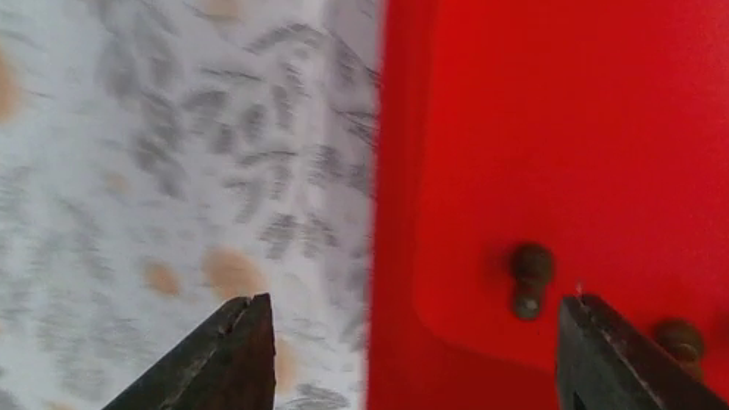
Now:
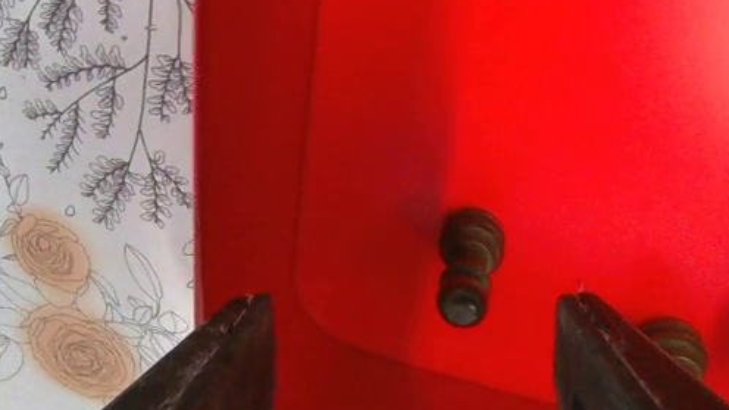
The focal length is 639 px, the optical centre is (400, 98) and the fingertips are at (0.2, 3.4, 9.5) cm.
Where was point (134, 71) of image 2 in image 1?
[298, 155]
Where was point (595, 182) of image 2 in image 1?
[619, 222]
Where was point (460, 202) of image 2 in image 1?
[525, 238]
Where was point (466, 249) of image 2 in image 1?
[529, 270]
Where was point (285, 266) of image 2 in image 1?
[404, 287]
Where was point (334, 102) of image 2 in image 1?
[435, 173]
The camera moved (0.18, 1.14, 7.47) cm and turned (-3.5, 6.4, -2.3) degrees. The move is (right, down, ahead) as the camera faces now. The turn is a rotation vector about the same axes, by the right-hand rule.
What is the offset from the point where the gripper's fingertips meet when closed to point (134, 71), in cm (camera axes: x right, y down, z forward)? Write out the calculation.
In image 1: (298, 155)
Lens distortion: small
Without the rotation = (298, 155) rotated by (3.5, -6.4, 2.3) degrees = (222, 111)
Parallax in x = 222 − 134 = 88 px
Pixels from centre = 222 − 400 = -178 px
Depth = (focal length × move right − pixels from centre × move ahead) / parallax = (639 × 0.18 − (-178) × 7.47) / 88 = (115.02 − (-1329.66)) / 88 = 1444.68 / 88 = 16.4 cm
Right of the camera = (x − centre x) × depth / focal length = (134 − 400) × 16.4 / 639 = -6.8 cm
Down from the camera = (y − centre y) × depth / focal length = (71 − 98) × 16.4 / 639 = -0.7 cm
From the fingertips = (right, down, depth) − fingertips = (-6.8, -0.7, 16.4) − (0.2, 3.4, 9.5) = (-7.0, -4.1, 6.9) cm
Between the fingers? no
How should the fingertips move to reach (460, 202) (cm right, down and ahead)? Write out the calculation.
In image 1: (525, 238)
Lens distortion: small, but the shift is too small to rely on once the turn is undone
Depth ≈ 14.9 cm
Right of the camera = (x − centre x) × depth / focal length = (460 − 400) × 14.9 / 639 = 1.4 cm
Down from the camera = (y − centre y) × depth / focal length = (202 − 98) × 14.9 / 639 = 2.4 cm
From the fingertips = (right, down, depth) − fingertips = (1.4, 2.4, 14.9) − (0.2, 3.4, 9.5) = (1.2, -1.0, 5.4) cm
Between the fingers? no
